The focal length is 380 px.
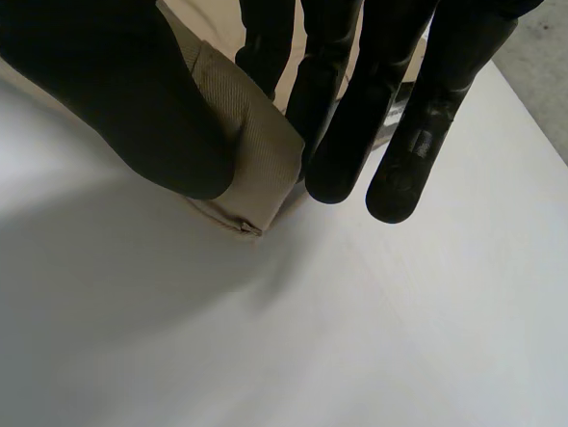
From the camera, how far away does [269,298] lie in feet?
0.60

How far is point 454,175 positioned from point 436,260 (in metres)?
0.11

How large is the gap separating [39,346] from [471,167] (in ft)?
1.21

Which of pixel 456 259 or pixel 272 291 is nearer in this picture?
pixel 272 291

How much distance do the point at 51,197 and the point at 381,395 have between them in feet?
0.59

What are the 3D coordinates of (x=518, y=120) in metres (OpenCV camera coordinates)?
(0.341, -0.136, 0.554)

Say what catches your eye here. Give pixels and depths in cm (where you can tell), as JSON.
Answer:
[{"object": "shorts", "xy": [249, 137]}, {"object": "bare desk", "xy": [354, 350], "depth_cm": 19.8}]

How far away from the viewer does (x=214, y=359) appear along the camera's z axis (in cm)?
15.6

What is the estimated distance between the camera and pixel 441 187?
314 millimetres

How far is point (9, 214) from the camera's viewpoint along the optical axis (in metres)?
0.14

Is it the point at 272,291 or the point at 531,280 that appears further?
the point at 531,280

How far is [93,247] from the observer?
14.8 centimetres

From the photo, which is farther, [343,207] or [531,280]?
[531,280]

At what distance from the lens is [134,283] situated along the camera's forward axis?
15.1cm

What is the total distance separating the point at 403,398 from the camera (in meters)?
0.20

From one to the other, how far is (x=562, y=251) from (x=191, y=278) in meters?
0.43

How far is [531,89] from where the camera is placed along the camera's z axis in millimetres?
599

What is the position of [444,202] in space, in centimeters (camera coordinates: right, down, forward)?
(12.9, -0.9, 30.7)
